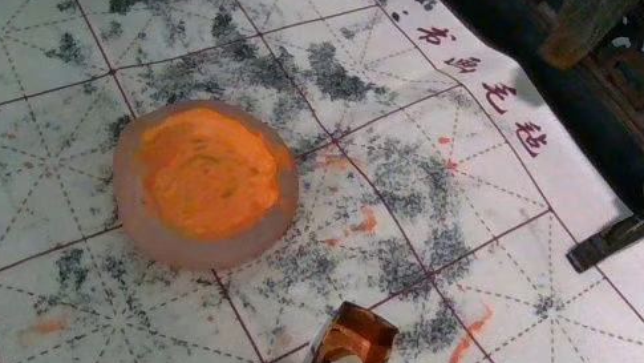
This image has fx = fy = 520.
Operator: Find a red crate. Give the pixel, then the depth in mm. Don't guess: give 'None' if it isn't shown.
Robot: None
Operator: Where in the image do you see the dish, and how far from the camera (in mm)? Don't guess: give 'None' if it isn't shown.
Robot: [133, 197], 257 mm
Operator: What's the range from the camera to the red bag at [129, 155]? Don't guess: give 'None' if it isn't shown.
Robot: None
